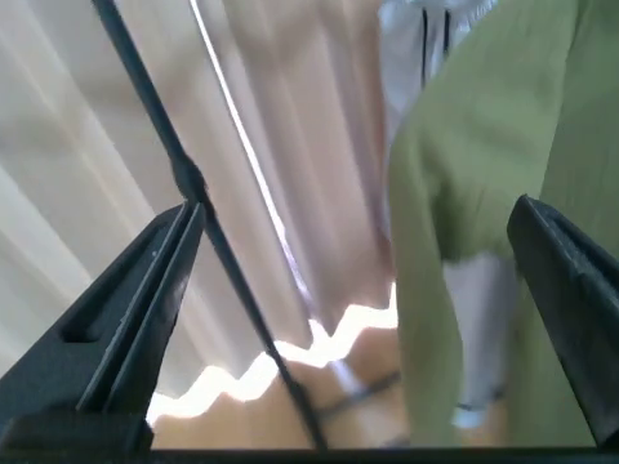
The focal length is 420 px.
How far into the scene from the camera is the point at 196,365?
3.418ft

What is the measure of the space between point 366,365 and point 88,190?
79.4cm

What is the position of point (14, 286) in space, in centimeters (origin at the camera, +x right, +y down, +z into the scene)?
(-54.3, 10.1, 77.8)

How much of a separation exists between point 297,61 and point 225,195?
0.912 feet

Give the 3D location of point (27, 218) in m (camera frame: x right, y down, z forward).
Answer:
(-0.472, -0.023, 0.708)

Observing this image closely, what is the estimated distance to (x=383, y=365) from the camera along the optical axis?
1.109 meters

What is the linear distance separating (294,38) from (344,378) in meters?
0.841

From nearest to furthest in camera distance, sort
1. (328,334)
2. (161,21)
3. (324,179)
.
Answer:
(161,21), (324,179), (328,334)

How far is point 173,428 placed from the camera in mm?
1109

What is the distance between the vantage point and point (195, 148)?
73.2cm

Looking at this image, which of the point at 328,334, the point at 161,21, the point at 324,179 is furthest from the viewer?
the point at 328,334

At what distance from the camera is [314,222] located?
894 mm

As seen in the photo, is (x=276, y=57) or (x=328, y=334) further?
(x=328, y=334)

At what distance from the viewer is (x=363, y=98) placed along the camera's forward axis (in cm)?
77.7

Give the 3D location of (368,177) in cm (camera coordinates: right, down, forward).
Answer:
(12.3, -11.5, 87.1)

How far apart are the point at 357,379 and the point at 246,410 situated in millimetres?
304

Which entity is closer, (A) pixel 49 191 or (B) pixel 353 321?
(A) pixel 49 191

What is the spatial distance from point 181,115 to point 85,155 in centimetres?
16.4

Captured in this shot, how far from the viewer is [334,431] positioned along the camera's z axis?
1016mm

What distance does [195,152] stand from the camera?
724mm

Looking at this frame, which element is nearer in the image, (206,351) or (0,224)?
(0,224)

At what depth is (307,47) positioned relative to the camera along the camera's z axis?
2.214 ft

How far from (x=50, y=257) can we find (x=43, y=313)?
0.147 meters
